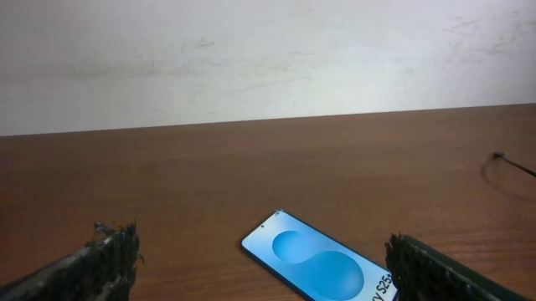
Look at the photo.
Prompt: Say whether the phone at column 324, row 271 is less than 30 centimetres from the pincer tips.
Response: Yes

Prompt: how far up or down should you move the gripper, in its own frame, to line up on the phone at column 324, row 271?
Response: Down: 15.9 centimetres

